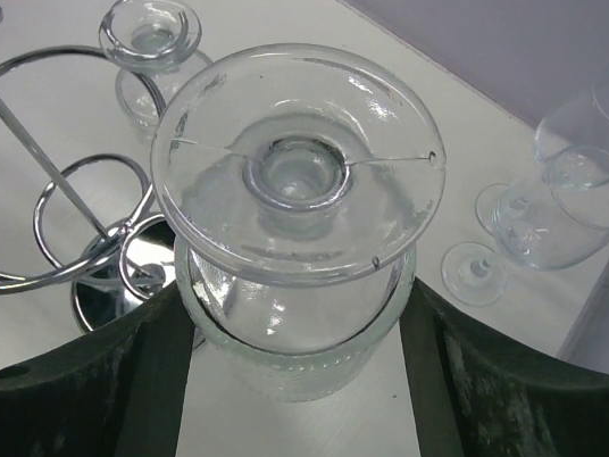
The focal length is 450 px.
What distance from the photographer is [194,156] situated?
0.329 feet

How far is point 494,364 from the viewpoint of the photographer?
7.6cm

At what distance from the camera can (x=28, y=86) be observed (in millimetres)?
511

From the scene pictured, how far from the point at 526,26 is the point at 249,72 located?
0.47 meters

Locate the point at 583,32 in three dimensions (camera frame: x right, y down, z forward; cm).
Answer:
(27.9, -19.6, 43.3)

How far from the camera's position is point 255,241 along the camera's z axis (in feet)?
0.31

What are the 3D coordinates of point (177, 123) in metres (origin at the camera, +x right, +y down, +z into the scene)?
(-0.029, -0.024, 0.102)

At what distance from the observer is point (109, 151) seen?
486 millimetres

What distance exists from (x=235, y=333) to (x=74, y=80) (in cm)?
51.3

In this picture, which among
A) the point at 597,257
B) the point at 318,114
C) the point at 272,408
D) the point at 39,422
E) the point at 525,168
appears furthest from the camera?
the point at 525,168

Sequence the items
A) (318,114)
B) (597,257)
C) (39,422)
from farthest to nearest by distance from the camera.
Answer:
1. (597,257)
2. (318,114)
3. (39,422)

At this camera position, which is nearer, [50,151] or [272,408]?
[272,408]

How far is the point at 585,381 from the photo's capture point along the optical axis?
6.4cm

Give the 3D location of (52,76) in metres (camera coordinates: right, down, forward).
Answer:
(-0.291, -0.175, 0.518)

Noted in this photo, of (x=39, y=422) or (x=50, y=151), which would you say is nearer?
(x=39, y=422)

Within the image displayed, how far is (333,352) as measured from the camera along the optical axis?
0.12 m

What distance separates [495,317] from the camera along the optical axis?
1.459 ft

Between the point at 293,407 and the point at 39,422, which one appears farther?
the point at 293,407

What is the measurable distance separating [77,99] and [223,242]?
50.3 cm

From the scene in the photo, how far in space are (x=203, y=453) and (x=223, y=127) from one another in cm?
35.7

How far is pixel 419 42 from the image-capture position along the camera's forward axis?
573 millimetres

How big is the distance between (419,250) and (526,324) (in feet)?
0.43

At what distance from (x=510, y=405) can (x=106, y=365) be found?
6.9cm
